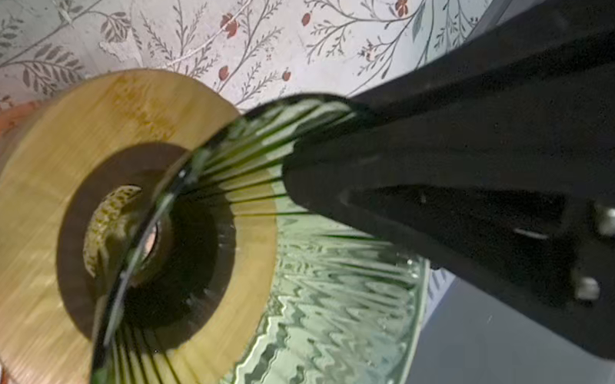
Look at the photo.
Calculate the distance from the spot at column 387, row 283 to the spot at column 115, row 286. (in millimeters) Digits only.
89
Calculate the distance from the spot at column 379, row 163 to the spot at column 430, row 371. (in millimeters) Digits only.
380
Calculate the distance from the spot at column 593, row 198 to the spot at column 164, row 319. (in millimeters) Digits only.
105
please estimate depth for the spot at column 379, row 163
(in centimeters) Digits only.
11.4
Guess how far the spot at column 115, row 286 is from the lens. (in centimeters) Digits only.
8.4
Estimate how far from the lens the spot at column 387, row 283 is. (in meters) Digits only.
0.155
